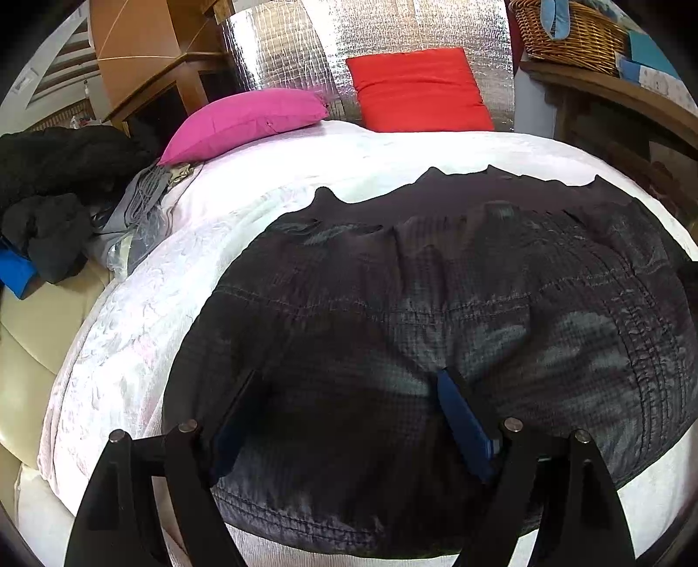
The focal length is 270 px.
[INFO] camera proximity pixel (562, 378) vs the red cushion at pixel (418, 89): pixel (562, 378)
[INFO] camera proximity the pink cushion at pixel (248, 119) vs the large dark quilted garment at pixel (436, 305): the large dark quilted garment
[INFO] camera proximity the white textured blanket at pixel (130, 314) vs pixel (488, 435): pixel (488, 435)
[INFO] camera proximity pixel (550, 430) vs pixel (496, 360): pixel (550, 430)
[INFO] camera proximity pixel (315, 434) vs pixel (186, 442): pixel (186, 442)
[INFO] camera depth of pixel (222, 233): 14.6 in
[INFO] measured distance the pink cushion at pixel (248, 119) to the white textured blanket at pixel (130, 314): 16.7 in
